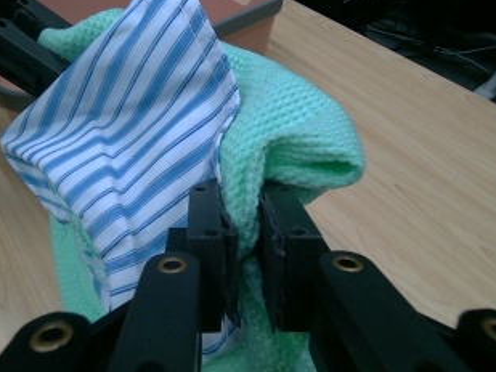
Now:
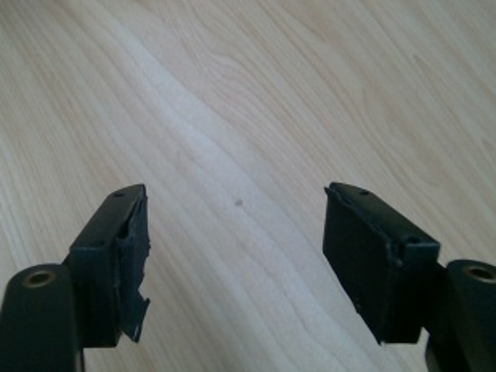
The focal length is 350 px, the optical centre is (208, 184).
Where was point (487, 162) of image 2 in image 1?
[492, 269]
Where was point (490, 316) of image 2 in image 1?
on the gripper
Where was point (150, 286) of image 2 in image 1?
out of view
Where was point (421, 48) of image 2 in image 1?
[399, 176]
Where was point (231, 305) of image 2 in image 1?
out of view
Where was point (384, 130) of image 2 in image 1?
[385, 262]
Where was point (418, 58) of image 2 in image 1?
[398, 186]
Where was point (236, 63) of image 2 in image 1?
hidden
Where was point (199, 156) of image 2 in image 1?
hidden
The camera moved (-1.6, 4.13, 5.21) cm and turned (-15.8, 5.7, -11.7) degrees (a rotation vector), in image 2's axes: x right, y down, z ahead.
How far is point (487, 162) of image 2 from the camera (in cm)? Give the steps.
In image 1: (492, 269)
Lens distortion: small
Without the rotation = (492, 269) rotated by (15.8, -5.7, 11.7) degrees = (417, 215)
Shift in x = 417 - 487 = -70 px
Pixels from centre = 417 - 208 = 209 px
Depth = (focal length × move right - pixels from centre × move ahead) / shift = (350 × (-1.6) - 209 × 5.21) / (-70) = (-560 - 1088.89) / (-70) = -1648.89 / (-70) = 23.6 cm
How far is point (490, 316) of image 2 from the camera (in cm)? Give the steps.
In image 1: it moves with the camera, so can't triangulate
Depth ≈ 5.5 cm
